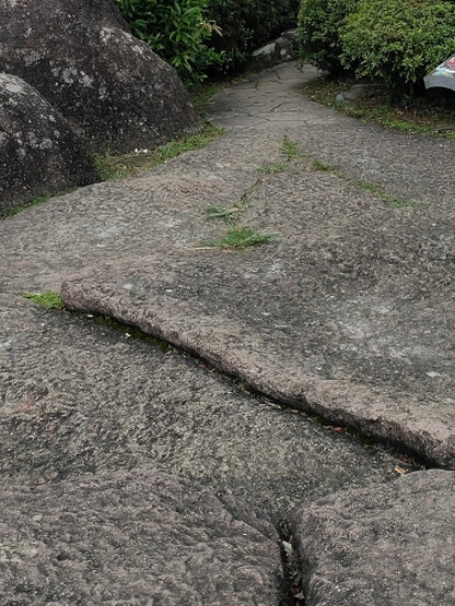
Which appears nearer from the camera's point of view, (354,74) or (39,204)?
(39,204)

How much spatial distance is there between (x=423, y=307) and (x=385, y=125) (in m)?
4.36

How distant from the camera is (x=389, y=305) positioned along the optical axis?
13.9 feet

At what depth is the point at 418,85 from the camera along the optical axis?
857 cm

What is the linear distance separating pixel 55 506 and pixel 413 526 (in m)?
0.93

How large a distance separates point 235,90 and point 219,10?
110 cm

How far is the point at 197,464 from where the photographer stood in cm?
312

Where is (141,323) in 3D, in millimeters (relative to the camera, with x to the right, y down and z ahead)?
(-334, 76, 3943)

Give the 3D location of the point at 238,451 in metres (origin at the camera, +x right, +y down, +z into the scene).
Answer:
(0.04, 0.45, 3.17)

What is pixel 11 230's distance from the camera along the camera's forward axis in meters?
5.56

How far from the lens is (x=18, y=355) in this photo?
386cm

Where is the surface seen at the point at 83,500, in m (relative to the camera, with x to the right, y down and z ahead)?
(-0.38, 0.52, 2.76)

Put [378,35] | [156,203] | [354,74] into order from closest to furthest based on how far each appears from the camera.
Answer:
[156,203], [378,35], [354,74]

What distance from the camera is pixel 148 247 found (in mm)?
5139

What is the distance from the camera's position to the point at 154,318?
3.92 meters

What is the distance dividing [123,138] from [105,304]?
145 inches

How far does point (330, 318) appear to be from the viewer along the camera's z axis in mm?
4124

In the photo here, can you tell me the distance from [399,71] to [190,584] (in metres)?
6.73

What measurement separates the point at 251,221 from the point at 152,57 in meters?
3.07

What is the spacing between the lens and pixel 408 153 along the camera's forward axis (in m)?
7.16

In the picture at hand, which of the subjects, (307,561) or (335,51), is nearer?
(307,561)

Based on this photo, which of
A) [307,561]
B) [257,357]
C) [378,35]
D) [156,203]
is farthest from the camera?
[378,35]

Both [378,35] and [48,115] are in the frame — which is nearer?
[48,115]
